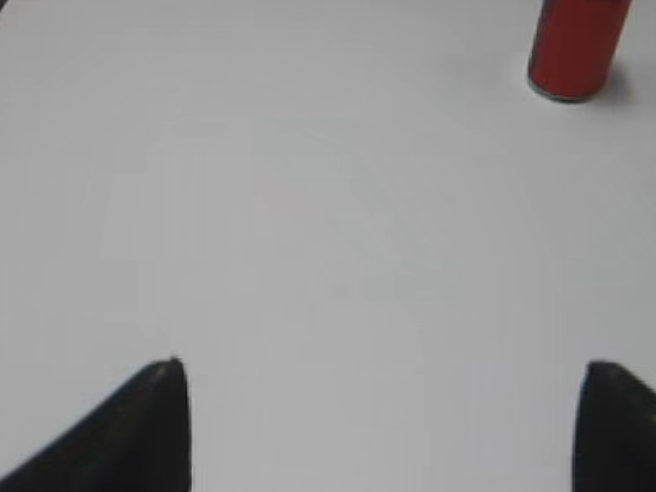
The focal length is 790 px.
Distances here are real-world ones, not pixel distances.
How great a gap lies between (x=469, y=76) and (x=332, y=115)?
0.104m

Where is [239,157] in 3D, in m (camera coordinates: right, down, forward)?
(-0.054, -0.054, 0.480)

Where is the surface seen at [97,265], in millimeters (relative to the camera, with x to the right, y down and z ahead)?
(-120, 10, 421)

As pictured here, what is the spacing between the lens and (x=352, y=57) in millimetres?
552

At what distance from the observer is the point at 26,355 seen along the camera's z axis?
38.4 cm

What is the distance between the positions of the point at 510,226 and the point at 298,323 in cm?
13.8

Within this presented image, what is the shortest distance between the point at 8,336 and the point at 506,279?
0.251 meters

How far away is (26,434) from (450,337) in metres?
0.197

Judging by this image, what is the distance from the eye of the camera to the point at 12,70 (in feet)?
1.763

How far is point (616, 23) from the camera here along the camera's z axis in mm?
481

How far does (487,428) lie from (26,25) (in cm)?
43.0

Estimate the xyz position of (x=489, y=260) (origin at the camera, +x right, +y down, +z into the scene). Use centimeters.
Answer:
(8.8, 0.8, 42.9)

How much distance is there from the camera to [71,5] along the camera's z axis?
59.1 cm

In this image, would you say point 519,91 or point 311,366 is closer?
point 311,366

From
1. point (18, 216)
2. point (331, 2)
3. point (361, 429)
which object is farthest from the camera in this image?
point (331, 2)

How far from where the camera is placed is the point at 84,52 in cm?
55.1

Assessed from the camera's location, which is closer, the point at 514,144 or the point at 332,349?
the point at 332,349

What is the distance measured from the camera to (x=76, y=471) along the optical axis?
0.088 metres

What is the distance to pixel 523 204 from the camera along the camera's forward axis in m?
0.460

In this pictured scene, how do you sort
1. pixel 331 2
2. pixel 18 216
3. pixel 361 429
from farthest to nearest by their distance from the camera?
pixel 331 2, pixel 18 216, pixel 361 429

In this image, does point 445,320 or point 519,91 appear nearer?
point 445,320

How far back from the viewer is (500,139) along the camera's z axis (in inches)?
19.60

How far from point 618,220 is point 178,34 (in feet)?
1.077
